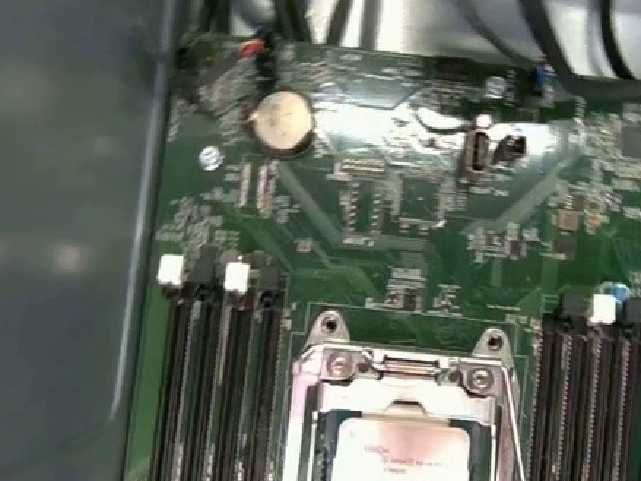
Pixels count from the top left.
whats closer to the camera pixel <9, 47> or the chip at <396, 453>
Going with pixel <9, 47>.
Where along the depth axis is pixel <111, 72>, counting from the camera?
Around 16.9 centimetres.
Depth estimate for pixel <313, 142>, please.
About 20.2 centimetres.
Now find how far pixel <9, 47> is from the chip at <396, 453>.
Roughly 14.8 centimetres in a straight line.
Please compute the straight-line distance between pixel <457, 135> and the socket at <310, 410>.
The distance is about 10.6 centimetres.
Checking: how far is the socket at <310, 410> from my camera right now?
The camera is 18.9 centimetres from the socket at <310, 410>.
